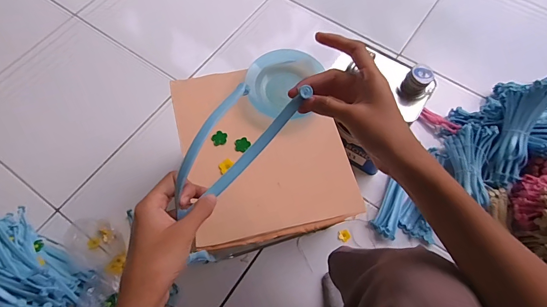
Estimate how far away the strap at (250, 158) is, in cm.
32.6
